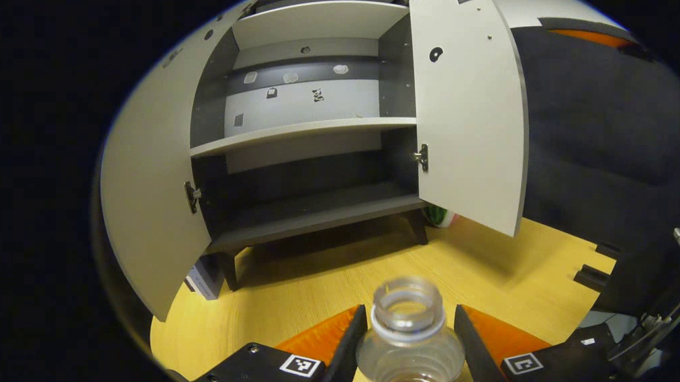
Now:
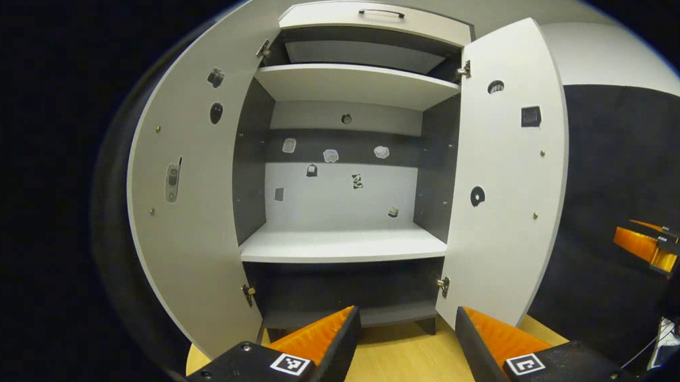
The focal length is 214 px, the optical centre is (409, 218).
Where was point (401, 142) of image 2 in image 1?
[360, 61]
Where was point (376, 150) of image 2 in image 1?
[336, 68]
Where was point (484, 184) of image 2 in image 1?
[440, 44]
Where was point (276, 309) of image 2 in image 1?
[228, 229]
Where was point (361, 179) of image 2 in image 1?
[321, 93]
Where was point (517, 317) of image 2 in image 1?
[521, 131]
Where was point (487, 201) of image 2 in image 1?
[445, 53]
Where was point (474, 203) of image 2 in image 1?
[434, 59]
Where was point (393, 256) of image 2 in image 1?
[357, 125]
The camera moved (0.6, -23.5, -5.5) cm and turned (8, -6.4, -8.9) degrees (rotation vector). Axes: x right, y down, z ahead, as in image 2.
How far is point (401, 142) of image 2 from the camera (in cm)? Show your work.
Same point in image 1: (360, 61)
Lens distortion: too large to triangulate
Estimated depth ≈ 64.5 cm
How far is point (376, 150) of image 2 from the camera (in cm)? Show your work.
Same point in image 1: (336, 68)
Lens distortion: too large to triangulate
Estimated depth ≈ 62.4 cm
